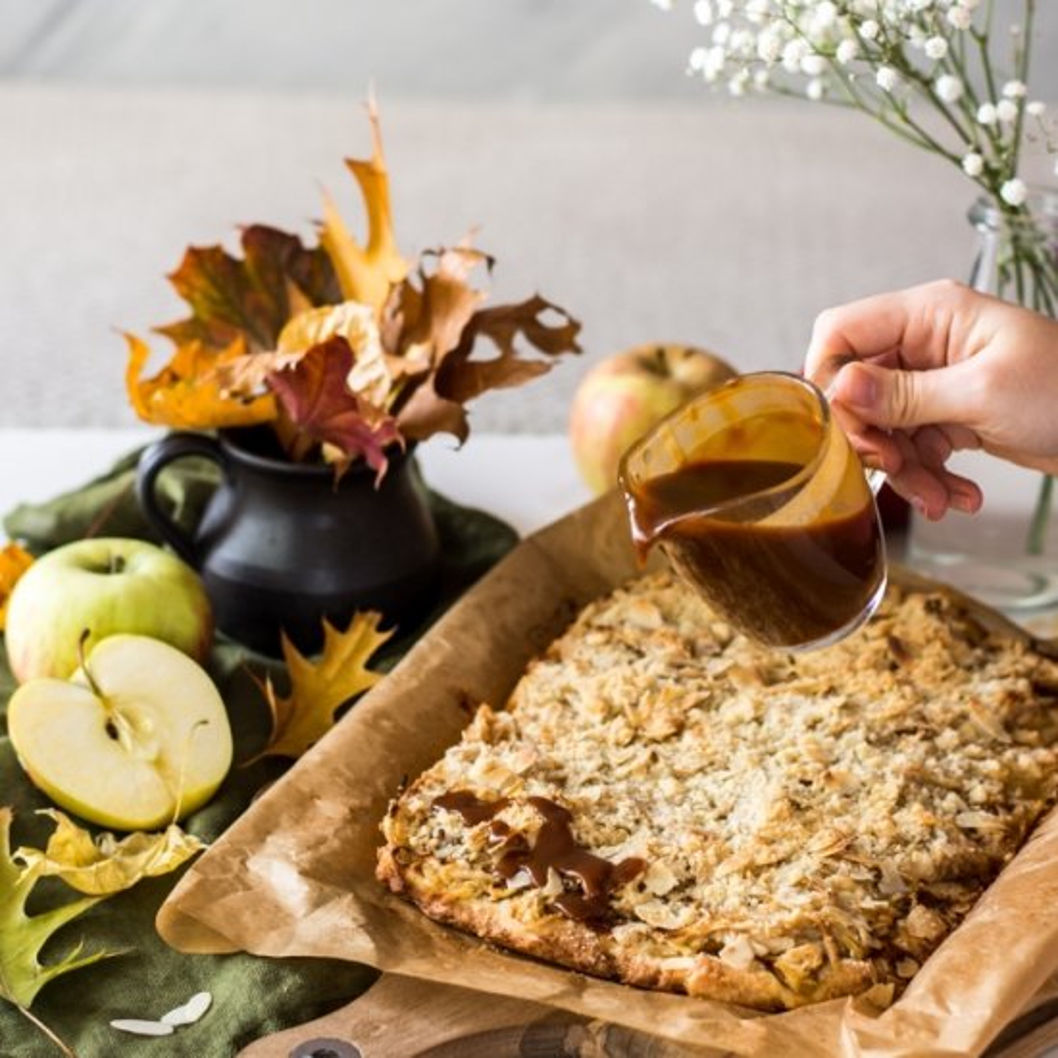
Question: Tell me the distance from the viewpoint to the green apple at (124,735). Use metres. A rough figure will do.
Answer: 0.96 metres

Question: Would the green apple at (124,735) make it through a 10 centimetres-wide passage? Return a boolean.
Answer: true

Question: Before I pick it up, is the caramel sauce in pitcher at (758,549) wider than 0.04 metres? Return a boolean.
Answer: true

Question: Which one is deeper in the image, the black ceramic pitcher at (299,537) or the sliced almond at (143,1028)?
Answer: the black ceramic pitcher

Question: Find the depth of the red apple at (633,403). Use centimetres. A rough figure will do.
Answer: 117 centimetres

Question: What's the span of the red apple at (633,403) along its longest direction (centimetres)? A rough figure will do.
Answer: 7 centimetres

